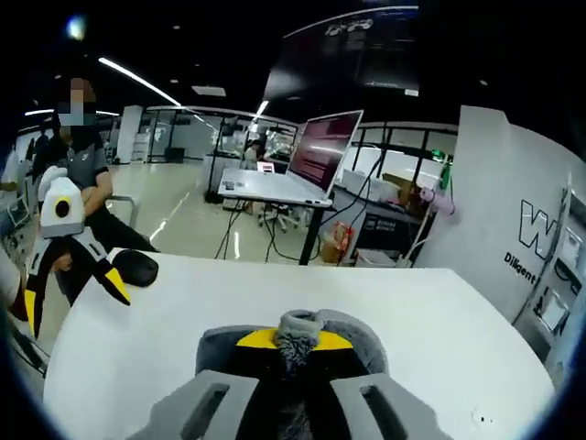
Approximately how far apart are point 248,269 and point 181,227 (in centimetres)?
203.4

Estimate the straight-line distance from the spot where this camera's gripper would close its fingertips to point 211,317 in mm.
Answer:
171

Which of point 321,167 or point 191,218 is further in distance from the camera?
point 191,218

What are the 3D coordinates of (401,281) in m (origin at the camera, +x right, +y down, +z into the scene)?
(0.293, 0.125, 0.461)

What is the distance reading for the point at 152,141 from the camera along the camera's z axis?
4.006m

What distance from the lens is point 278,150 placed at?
3826 mm

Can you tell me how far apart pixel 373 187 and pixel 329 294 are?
1.738m

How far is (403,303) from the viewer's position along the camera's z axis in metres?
0.366

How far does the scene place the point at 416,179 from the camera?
280.3 cm

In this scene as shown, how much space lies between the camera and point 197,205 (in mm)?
2664

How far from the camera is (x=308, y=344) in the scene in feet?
0.266

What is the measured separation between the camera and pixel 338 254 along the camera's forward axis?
6.272ft

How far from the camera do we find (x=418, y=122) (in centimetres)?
253.3

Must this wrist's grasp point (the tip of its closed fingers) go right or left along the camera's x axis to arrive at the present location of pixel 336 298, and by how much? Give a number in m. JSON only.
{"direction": "right", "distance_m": 0.067}

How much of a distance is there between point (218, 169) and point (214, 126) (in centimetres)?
269.0

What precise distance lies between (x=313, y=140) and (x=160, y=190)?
350.0 centimetres

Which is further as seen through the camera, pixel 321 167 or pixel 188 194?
pixel 188 194

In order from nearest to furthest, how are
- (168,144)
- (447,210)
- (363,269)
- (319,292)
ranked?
(319,292) → (363,269) → (447,210) → (168,144)

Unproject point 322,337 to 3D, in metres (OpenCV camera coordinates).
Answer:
(0.015, 0.052, 0.089)

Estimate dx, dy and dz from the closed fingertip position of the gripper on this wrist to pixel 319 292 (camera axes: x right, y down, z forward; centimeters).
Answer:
(3.5, 5.0, 21.8)

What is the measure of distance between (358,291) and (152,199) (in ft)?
10.612

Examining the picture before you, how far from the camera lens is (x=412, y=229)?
2.004 m

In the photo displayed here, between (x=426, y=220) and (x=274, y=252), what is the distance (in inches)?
68.95

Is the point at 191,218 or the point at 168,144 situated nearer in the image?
the point at 191,218

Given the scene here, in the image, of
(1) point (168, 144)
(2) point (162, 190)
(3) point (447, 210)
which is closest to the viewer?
(3) point (447, 210)

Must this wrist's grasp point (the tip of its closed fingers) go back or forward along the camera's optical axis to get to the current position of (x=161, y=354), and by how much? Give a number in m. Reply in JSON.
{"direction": "forward", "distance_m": 0.023}

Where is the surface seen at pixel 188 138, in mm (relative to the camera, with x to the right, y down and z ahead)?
(-3021, -2766, 4385)
